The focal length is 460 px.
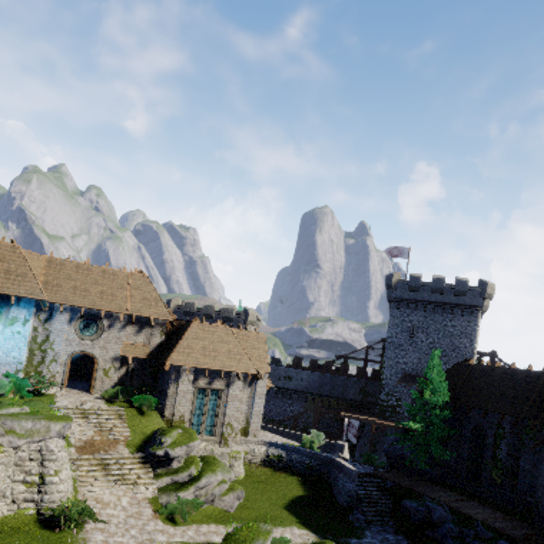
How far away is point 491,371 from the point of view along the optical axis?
34298 mm

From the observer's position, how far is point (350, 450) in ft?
180

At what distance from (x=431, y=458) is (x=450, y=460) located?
1.51 metres

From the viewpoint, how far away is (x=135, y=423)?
28.9 metres

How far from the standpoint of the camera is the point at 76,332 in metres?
31.6

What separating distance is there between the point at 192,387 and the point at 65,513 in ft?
44.6

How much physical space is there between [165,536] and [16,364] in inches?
561

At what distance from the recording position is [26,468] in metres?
19.3

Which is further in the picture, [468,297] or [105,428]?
[468,297]

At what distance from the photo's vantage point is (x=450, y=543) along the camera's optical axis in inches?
928

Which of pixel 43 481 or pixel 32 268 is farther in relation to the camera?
pixel 32 268

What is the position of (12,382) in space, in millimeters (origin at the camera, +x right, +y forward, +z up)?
(-15219, 26166, -6612)

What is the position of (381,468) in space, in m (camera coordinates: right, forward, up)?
(8.60, 34.61, -15.57)

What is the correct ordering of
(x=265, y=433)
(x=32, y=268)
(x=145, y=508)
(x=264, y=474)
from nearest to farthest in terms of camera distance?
(x=145, y=508) → (x=32, y=268) → (x=264, y=474) → (x=265, y=433)

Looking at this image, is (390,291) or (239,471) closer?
(239,471)

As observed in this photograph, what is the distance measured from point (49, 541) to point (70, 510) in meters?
1.51

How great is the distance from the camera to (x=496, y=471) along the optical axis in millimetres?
30390

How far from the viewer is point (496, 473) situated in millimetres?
30380

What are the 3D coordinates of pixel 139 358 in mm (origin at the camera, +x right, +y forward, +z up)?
(-9794, 33322, -6564)

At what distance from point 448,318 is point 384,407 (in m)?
12.7

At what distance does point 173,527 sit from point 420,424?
19.5 m

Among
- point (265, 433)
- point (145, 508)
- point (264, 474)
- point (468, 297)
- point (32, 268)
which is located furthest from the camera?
point (468, 297)

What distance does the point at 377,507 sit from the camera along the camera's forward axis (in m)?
28.3
